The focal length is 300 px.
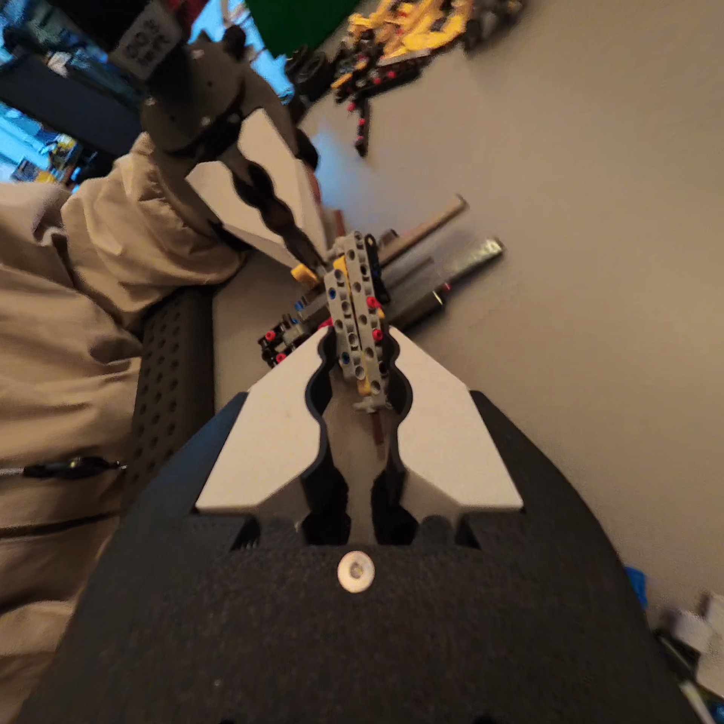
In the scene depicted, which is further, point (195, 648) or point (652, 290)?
point (652, 290)

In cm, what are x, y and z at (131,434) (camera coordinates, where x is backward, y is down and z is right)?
(-27.7, 6.7, -21.1)

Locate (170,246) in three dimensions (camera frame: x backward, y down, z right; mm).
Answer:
(-296, -112, -187)

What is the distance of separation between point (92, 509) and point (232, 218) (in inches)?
11.65

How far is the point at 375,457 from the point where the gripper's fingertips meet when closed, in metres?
0.068

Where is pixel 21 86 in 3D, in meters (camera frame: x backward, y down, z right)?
(-0.862, -0.782, -0.967)

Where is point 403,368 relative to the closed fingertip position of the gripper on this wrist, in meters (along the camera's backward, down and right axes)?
(0.049, 0.017, 0.015)

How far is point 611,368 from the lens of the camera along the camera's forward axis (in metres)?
0.122

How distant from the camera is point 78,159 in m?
2.651

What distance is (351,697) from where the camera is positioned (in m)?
0.038

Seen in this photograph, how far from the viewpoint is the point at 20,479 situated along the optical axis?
0.791ft

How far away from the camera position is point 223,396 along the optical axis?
0.848 feet

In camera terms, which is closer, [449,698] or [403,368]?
[449,698]

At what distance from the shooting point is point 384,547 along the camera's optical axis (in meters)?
0.053

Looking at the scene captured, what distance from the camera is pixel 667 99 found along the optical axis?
0.482ft

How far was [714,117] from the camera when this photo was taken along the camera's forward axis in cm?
13.4

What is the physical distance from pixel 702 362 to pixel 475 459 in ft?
0.339

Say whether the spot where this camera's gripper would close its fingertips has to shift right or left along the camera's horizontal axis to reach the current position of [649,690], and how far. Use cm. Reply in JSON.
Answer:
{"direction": "right", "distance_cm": 4.0}

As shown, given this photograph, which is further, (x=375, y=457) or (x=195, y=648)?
(x=375, y=457)

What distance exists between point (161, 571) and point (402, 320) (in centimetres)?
14.6

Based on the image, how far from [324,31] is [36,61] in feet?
4.180

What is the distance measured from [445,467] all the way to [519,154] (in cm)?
20.1

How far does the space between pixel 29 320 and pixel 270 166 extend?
10.54 inches

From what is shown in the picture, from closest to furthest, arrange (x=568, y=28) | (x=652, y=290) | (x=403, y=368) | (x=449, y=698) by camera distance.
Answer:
(x=449, y=698) < (x=403, y=368) < (x=652, y=290) < (x=568, y=28)

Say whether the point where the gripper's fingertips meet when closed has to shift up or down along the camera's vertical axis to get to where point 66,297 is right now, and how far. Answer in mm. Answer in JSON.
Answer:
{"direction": "up", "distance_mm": 48}

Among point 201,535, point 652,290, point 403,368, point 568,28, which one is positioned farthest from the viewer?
point 568,28

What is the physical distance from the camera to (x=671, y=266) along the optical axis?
123 mm
